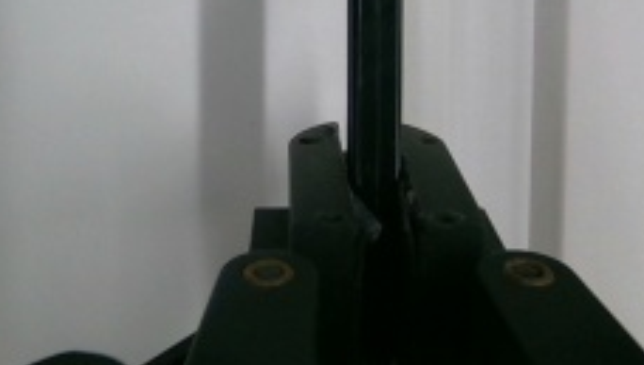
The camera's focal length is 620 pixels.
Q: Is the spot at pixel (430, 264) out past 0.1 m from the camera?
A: No.
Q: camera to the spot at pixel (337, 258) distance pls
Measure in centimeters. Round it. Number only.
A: 8
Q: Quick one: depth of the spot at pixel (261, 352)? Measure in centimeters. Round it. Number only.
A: 6
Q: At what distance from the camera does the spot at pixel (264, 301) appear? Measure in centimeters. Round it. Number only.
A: 7
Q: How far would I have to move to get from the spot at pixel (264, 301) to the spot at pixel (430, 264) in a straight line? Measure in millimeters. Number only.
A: 24
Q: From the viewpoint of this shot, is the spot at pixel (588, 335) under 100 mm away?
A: Yes.
